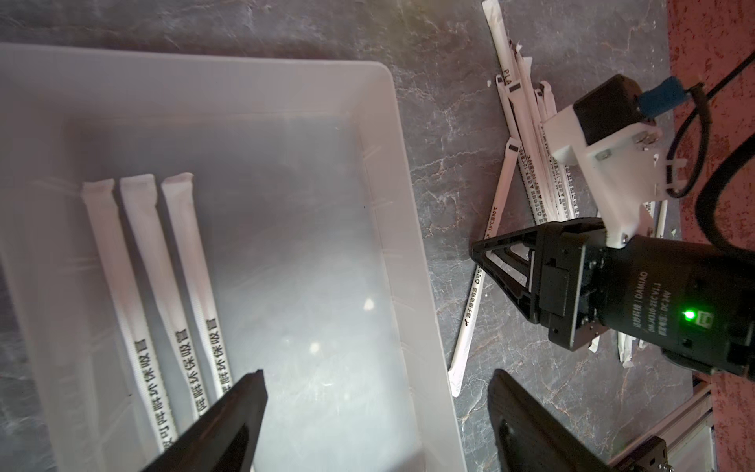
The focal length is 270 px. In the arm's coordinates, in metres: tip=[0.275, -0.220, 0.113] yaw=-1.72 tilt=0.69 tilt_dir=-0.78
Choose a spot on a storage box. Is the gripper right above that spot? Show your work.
Storage box: pixel (284, 133)
Spot straight below the gripper: (312, 320)
Offset right in the picture ≈ -0.021 m
Offset up in the picture ≈ 0.121 m
Picture right, in the arm's axes = (cos(yaw), sin(yaw)) = (cos(-1.72), sin(-1.72)) = (-0.149, -0.989)
Picture up, in the arm's axes = (-sin(yaw), cos(yaw)) = (0.989, -0.149)
Move = offset right × picture right + offset up × picture up = -0.021 × (-0.149, -0.989) + 0.121 × (0.989, -0.149) = (0.123, 0.003) m
Target = tip + move = (0.275, -0.220) + (0.123, 0.003) = (0.398, -0.217) m
Length of the move = √(0.123² + 0.003²) = 0.123 m
Lined up (within 0.02 m)? 0.123 ≥ 0.02, so no
